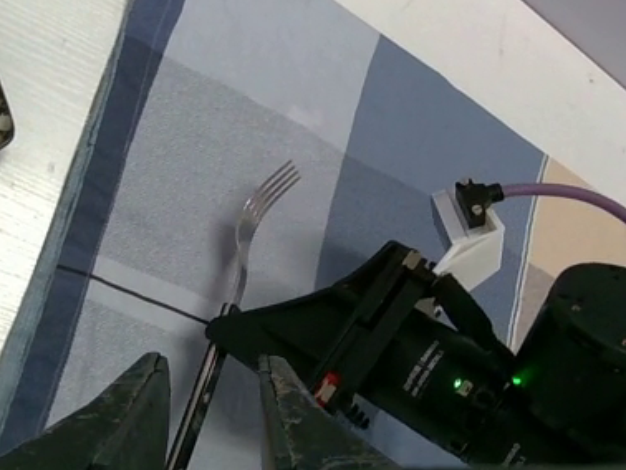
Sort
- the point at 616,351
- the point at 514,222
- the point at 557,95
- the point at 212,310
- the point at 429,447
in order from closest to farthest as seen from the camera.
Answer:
1. the point at 616,351
2. the point at 212,310
3. the point at 429,447
4. the point at 514,222
5. the point at 557,95

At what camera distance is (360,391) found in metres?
0.338

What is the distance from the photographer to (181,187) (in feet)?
1.381

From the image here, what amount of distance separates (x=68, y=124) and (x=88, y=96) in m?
0.023

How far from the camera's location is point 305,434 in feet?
0.309

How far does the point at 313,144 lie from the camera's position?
48.8cm

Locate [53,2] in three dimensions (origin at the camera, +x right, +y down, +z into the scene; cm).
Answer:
(-16.0, -14.4, 39.9)

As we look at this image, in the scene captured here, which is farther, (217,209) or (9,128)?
(217,209)

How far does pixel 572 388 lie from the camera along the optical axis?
0.923ft

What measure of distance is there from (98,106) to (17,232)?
0.311ft

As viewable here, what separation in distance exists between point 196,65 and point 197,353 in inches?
7.58

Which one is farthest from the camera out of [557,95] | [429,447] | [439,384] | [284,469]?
[557,95]

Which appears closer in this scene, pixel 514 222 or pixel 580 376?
pixel 580 376

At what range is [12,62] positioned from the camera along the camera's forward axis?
14.87 inches

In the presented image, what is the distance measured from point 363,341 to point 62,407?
0.177 meters

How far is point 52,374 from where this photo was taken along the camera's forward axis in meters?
0.354

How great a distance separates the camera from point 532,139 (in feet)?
2.091

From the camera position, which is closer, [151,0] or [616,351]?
[616,351]

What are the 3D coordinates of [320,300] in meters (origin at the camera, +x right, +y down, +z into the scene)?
(0.004, 0.037, 0.365)

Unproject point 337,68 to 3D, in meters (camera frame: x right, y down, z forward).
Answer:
(0.017, -0.125, 0.512)

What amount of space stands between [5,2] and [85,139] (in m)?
0.093

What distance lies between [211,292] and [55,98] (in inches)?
6.05

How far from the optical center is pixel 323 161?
1.609 feet
